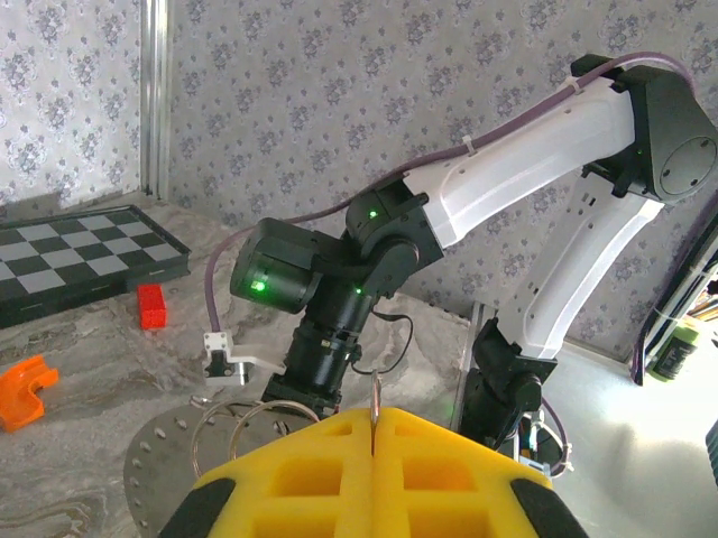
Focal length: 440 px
Operator: How far away from the viewer does pixel [611, 400] sit? A rough figure will do.
Robot: I'd say 686 mm.
Operator: For this image, determine the depth of pixel [80, 368]. A rough figure will do.
Robot: It's roughly 494 mm from the lens.
Operator: need distance pixel [293, 24] to pixel [632, 83]
A rough figure will do.
Robot: roughly 609 mm
